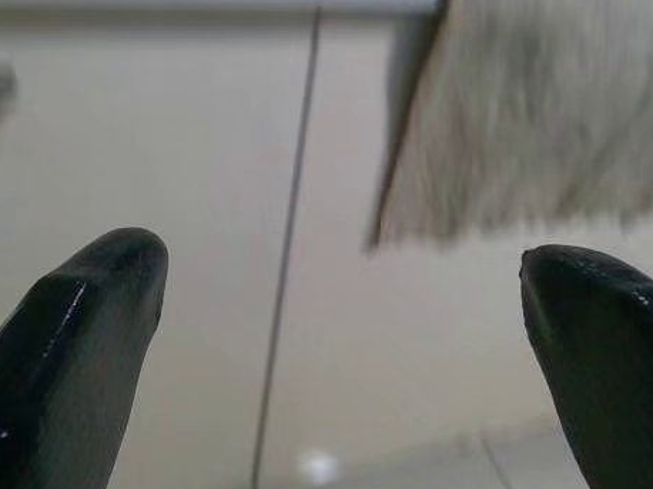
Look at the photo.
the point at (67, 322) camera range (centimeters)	7
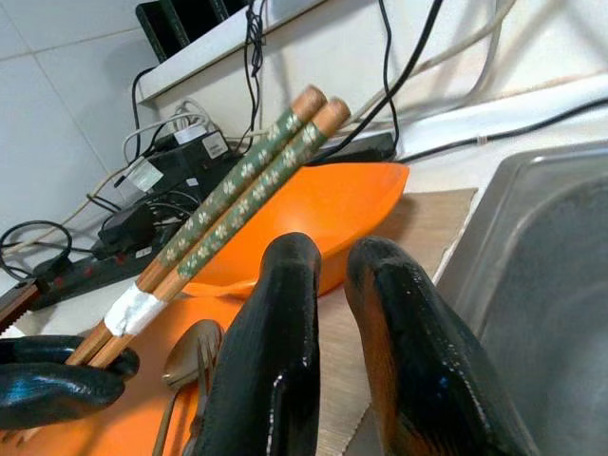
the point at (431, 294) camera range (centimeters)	7
